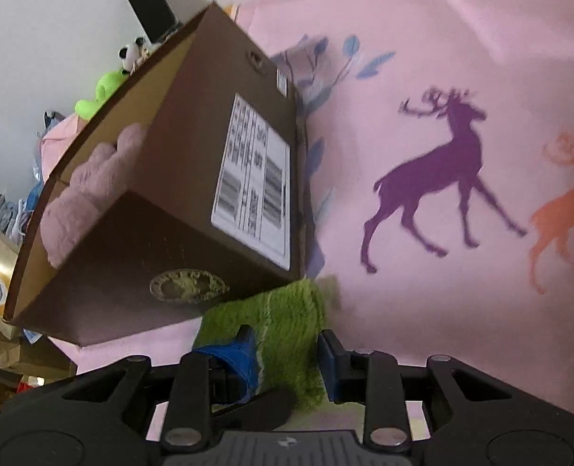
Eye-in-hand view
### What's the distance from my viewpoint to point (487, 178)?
0.153 meters

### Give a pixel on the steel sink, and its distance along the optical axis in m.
The camera can't see the steel sink from here.

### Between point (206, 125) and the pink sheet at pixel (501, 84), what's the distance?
0.171 meters

